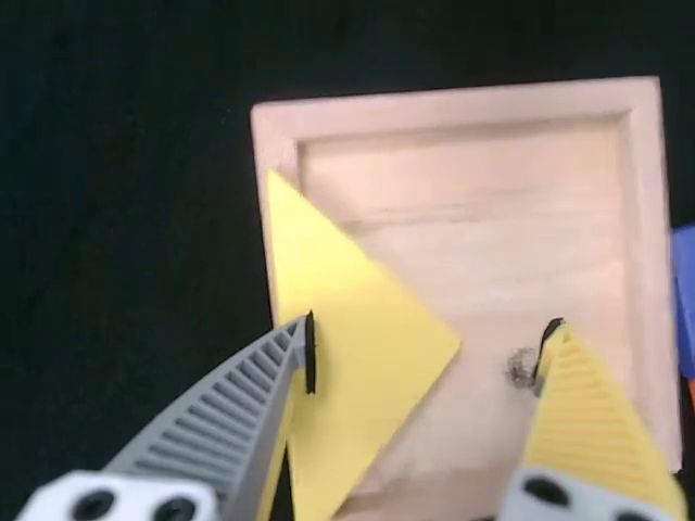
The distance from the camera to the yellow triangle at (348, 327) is 0.13 m.
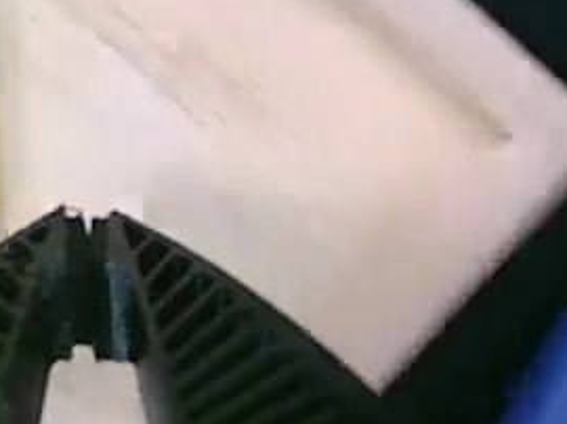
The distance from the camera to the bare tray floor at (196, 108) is 0.14 m.
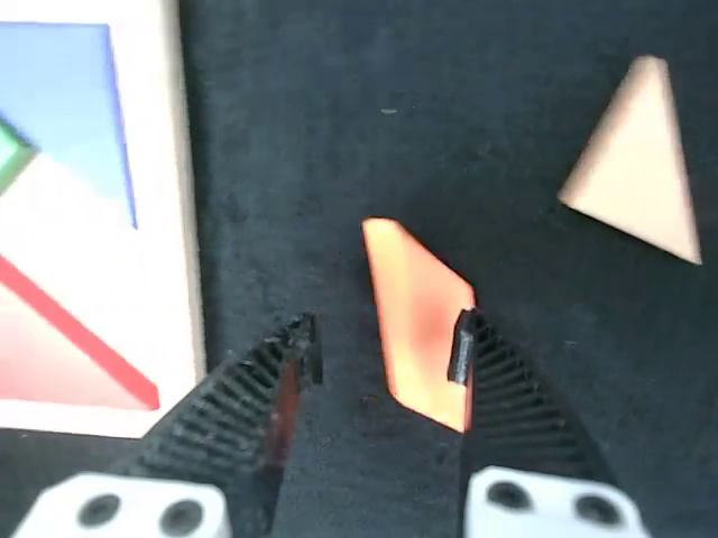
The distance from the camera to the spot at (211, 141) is 0.13 m.
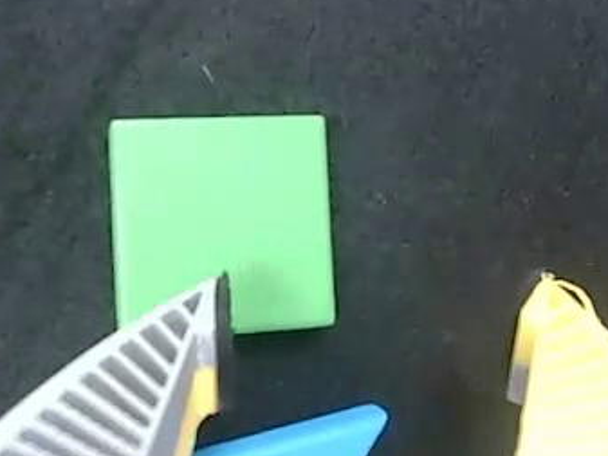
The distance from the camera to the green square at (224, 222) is 0.13 m.
